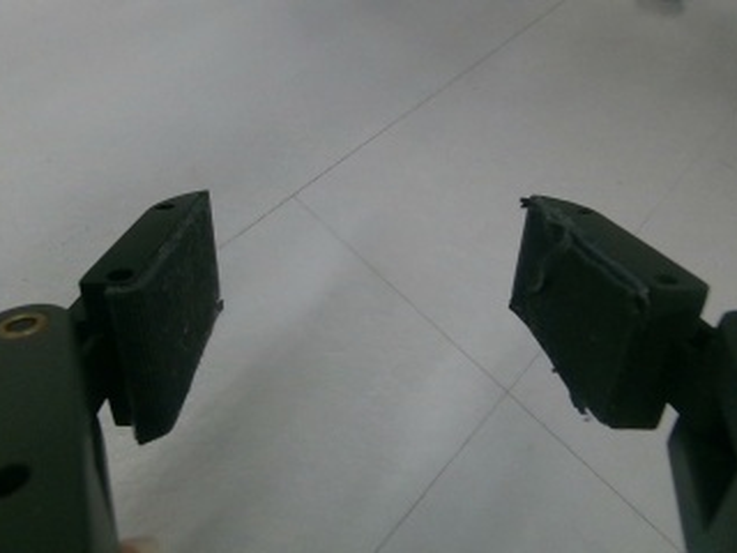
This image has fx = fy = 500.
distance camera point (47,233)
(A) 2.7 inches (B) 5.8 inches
(B)
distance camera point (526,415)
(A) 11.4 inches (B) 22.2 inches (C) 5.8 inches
(C)
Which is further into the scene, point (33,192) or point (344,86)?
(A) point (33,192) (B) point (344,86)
(B)
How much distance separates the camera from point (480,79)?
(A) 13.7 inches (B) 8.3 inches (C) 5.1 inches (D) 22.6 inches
(B)
